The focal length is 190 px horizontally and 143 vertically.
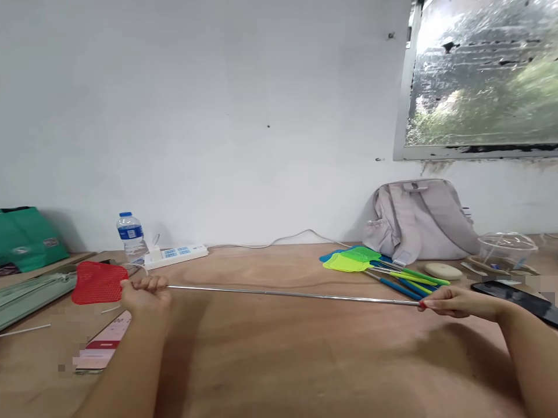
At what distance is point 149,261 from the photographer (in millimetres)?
600

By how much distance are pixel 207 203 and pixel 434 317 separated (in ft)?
2.442

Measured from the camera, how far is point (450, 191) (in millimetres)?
651

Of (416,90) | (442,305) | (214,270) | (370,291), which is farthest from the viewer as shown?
(416,90)

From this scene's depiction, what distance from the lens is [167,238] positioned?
75.9cm

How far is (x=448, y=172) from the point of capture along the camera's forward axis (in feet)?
2.486

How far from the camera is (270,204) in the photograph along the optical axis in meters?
0.725

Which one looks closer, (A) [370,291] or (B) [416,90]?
(A) [370,291]

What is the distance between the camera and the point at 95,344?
31.0cm

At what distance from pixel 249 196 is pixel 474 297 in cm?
65.2

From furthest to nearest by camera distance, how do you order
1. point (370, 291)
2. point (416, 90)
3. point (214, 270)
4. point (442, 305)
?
point (416, 90) → point (214, 270) → point (370, 291) → point (442, 305)

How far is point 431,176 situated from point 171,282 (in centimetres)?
103.5

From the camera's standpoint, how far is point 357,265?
556 millimetres

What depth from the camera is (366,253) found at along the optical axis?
607 mm

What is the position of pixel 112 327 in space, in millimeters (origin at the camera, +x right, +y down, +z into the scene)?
(-328, 308, 355)

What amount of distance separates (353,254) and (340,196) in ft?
0.950

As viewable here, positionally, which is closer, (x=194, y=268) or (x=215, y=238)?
(x=194, y=268)

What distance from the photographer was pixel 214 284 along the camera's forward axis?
1.602ft

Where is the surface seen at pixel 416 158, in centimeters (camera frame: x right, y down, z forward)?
(57.3, -27.8, 78.6)

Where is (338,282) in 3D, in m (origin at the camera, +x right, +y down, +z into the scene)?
(0.159, 0.257, 0.491)

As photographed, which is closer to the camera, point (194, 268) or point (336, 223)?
point (194, 268)

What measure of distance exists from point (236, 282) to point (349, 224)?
51.9cm

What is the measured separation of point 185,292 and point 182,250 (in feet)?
0.822
